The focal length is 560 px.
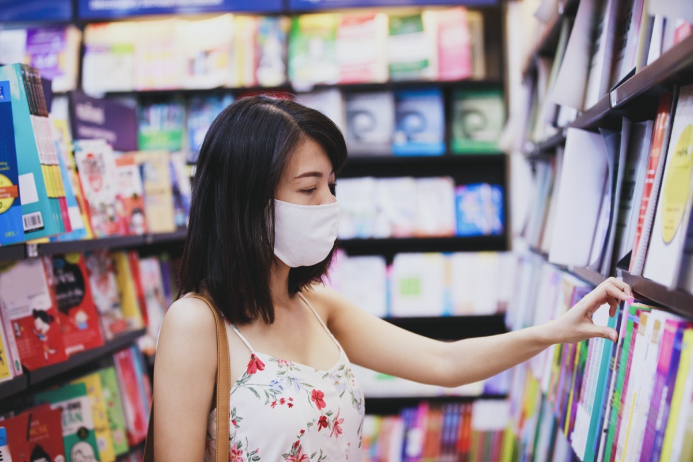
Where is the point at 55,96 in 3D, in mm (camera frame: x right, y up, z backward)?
(-1741, 804, -3332)

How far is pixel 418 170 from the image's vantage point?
3461 millimetres

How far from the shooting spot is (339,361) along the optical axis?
140cm

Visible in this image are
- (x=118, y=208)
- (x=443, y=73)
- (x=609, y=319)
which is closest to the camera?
(x=609, y=319)

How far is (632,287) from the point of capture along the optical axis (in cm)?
108

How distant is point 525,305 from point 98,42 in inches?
113

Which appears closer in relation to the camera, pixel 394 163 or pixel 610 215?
pixel 610 215

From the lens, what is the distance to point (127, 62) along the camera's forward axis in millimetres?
3338

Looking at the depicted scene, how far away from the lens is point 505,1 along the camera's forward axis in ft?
10.6

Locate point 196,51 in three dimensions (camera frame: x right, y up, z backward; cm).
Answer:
(-89, 107, -331)

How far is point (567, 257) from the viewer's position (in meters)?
1.49

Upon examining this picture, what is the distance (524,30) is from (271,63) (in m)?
1.42

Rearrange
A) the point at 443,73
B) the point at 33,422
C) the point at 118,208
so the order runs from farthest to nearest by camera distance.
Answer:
the point at 443,73, the point at 118,208, the point at 33,422

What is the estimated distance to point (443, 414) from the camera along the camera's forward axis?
3.12 meters

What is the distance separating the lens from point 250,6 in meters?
3.26

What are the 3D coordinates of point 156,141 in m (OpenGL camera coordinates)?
(-1.14, 0.54, -3.35)

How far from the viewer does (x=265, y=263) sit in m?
1.26

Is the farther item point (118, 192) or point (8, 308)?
point (118, 192)

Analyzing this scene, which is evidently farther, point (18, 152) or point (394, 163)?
point (394, 163)

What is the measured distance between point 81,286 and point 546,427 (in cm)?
162

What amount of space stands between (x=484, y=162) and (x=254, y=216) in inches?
96.2

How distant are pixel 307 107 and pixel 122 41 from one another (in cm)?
254

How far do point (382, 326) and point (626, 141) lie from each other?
0.78m
